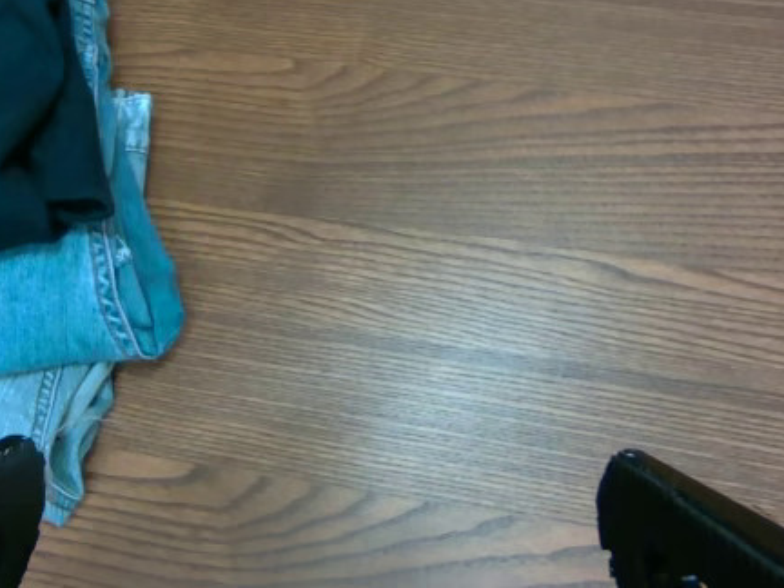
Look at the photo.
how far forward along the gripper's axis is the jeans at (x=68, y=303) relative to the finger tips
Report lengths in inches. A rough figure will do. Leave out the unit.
8
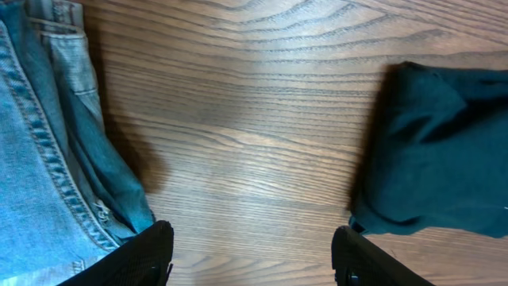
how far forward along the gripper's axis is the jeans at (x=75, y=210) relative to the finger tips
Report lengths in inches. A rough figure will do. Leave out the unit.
3
